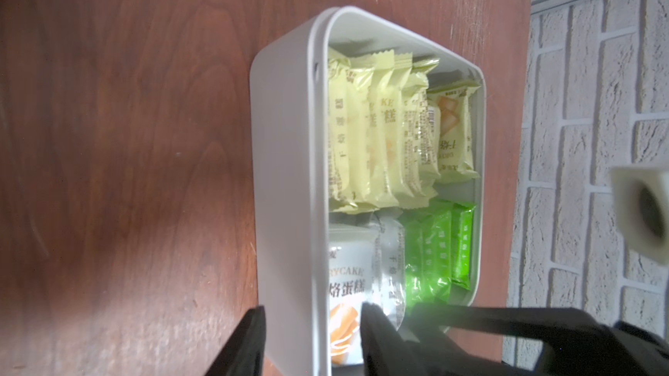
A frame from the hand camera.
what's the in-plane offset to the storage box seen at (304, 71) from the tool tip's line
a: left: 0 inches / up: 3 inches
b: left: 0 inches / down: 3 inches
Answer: a
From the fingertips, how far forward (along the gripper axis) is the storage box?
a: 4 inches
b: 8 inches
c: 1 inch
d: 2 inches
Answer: d
